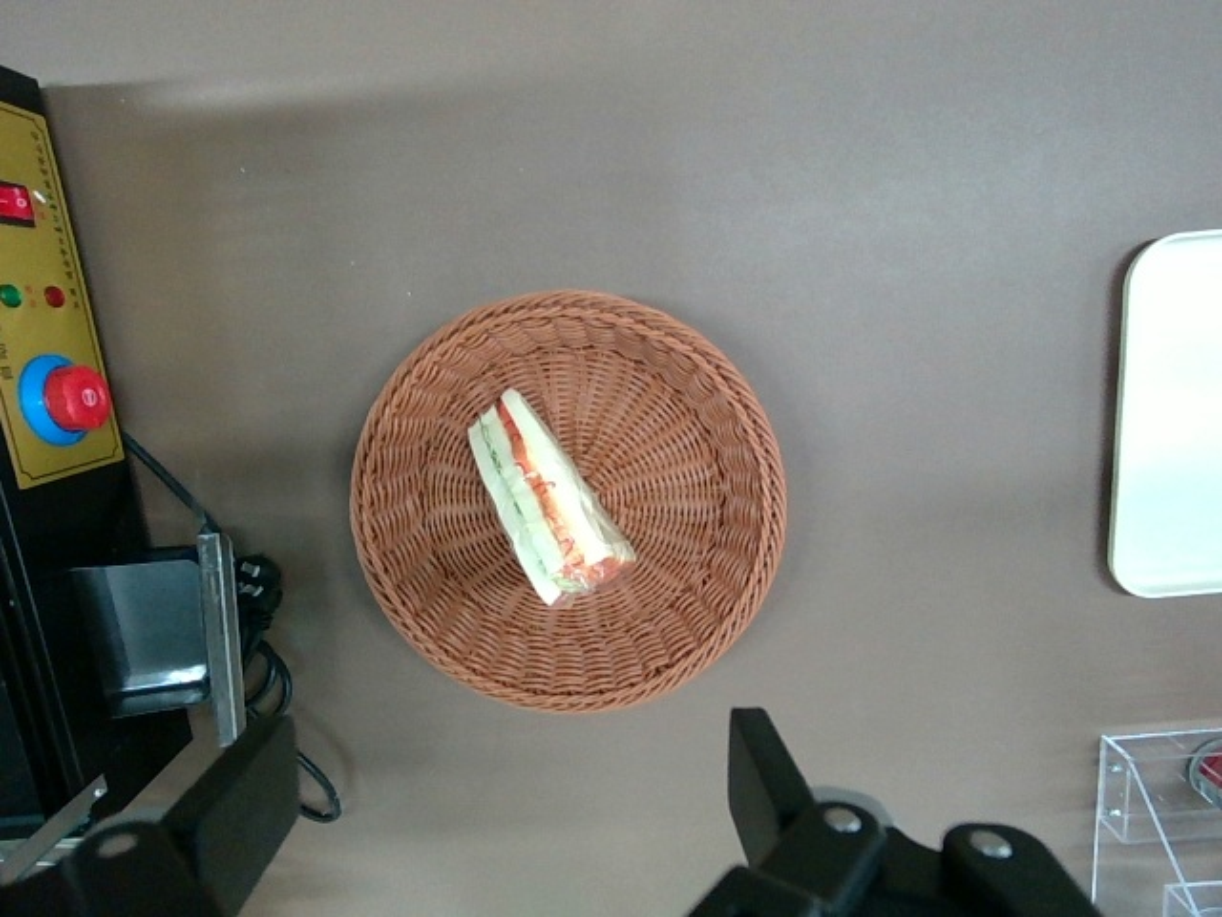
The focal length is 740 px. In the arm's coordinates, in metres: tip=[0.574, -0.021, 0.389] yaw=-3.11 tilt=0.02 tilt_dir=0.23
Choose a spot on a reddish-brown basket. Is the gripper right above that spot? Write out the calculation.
Reddish-brown basket: at (659, 421)
Going straight down, the gripper lands at: (606, 453)
Gap right in the picture ≈ 0.038 m
Gap up in the picture ≈ 0.023 m
Picture right, in the arm's axes = (cos(yaw), sin(yaw)) = (cos(-3.11), sin(-3.11)) = (-1.000, -0.032)
Picture up, in the arm's axes = (-sin(yaw), cos(yaw)) = (0.032, -1.000)
Move = gap right × picture right + gap up × picture up = 0.038 × (-1.000, -0.032) + 0.023 × (0.032, -1.000) = (-0.037, -0.024) m
Goal = tip + move = (0.574, -0.021) + (-0.037, -0.024) = (0.537, -0.045) m
Distance to move = √((-0.037)² + (-0.024)²) = 0.044 m
Lined up (within 0.02 m)? 0.044 ≥ 0.02, so no
